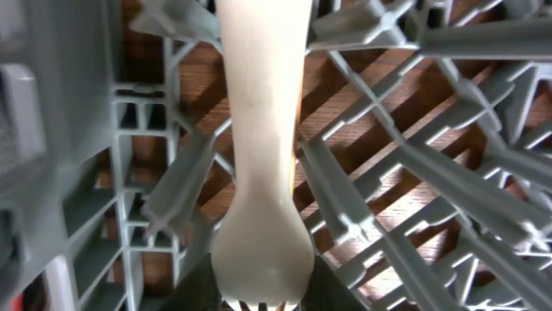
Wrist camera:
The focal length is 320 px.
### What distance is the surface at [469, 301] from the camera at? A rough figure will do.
20 centimeters

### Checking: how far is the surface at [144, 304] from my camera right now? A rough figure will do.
20 centimeters

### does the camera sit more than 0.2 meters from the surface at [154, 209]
No

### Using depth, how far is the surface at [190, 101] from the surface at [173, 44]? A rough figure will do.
3 centimeters

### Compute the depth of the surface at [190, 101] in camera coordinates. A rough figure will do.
16 centimeters

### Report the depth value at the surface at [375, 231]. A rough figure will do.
19 centimeters

